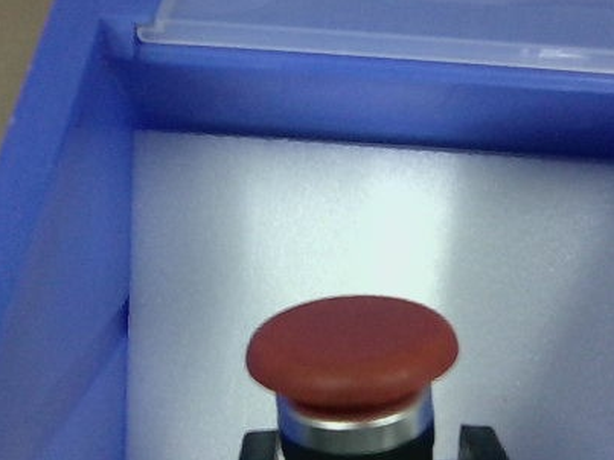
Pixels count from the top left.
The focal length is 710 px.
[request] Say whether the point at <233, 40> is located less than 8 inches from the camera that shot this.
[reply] yes
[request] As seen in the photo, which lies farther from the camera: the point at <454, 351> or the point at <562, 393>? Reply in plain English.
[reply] Checking the point at <454, 351> against the point at <562, 393>, the farther from the camera turns out to be the point at <562, 393>.
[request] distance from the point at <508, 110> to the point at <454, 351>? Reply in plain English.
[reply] The segment joining the point at <508, 110> and the point at <454, 351> has a length of 3.2 inches.
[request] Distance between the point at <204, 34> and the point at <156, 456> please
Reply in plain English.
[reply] From the point at <204, 34> to the point at <156, 456> it is 5.3 inches.
